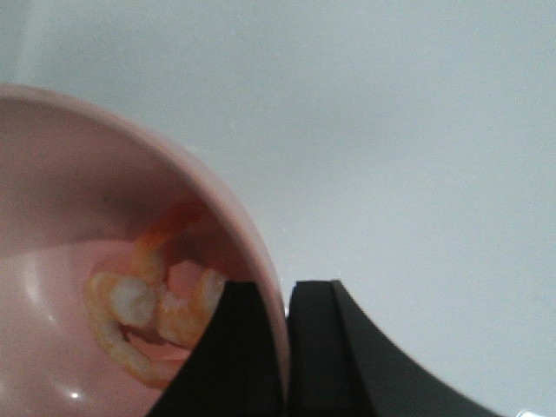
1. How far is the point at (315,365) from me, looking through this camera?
around 8.2 cm
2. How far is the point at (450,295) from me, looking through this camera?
around 22.8 cm
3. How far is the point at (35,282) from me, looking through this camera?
around 15.6 cm
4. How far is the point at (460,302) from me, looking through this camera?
around 22.9 cm
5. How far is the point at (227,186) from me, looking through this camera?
around 21.5 cm
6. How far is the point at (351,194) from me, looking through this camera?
around 22.0 cm
